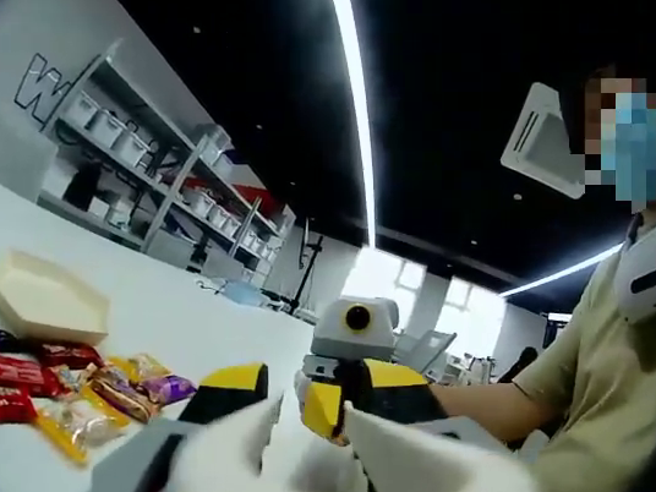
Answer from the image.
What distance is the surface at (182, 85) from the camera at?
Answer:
2.28 metres.
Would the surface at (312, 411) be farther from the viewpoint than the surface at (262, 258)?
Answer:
No.
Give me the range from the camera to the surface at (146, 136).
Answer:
2.13 metres.
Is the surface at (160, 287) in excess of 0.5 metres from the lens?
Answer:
Yes.
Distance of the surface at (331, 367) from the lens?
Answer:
0.20 metres.
